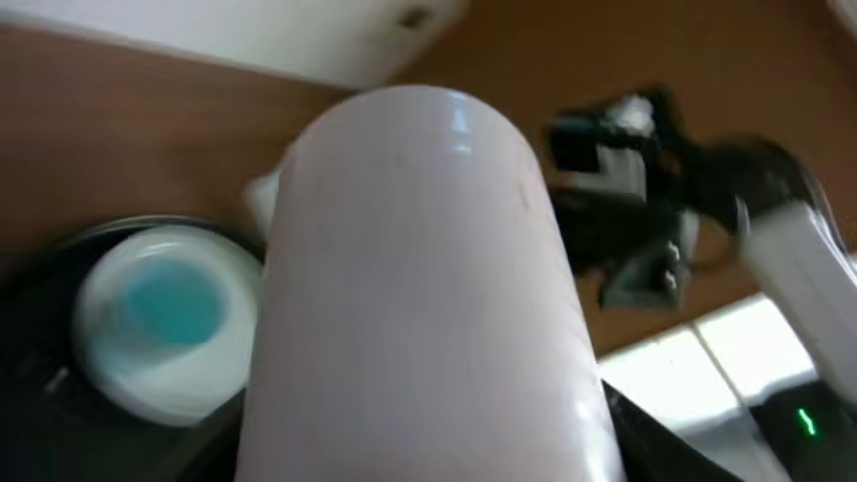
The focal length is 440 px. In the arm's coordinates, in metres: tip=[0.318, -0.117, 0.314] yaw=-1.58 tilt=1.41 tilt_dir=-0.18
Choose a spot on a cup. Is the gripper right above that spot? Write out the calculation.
Cup: pixel (417, 295)
Spot straight below the gripper: (424, 395)
Error right in the picture ~ -0.028 m
Error up in the picture ~ -0.004 m
Picture right, in the arm's axes = (cos(yaw), sin(yaw)) = (cos(-1.58), sin(-1.58)) = (-0.009, -1.000)
Picture up, in the arm's axes = (-sin(yaw), cos(yaw)) = (1.000, -0.009)
Move = error right * picture right + error up * picture up = -0.028 * (-0.009, -1.000) + (-0.004) * (1.000, -0.009) = (-0.004, 0.028) m
New position = tip + move = (0.318, -0.117) + (-0.004, 0.028) = (0.314, -0.089) m
Distance to move = sqrt((-0.004)**2 + 0.028**2) = 0.028 m
Lined up (within 0.02 m)? 0.028 >= 0.02, so no
